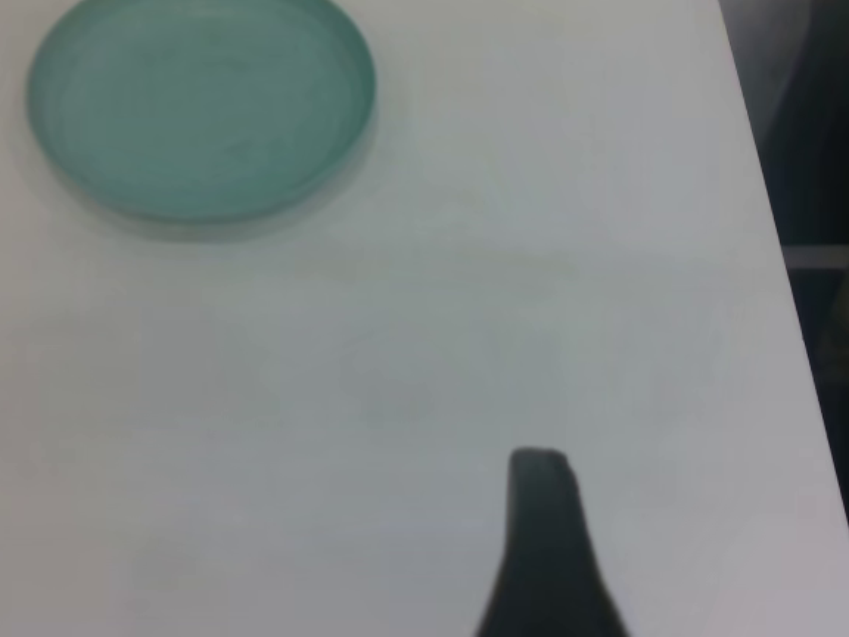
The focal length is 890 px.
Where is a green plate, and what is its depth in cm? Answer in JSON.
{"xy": [201, 87], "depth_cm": 56.1}
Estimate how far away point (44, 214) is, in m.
0.507
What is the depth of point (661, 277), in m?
0.512
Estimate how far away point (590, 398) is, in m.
0.472
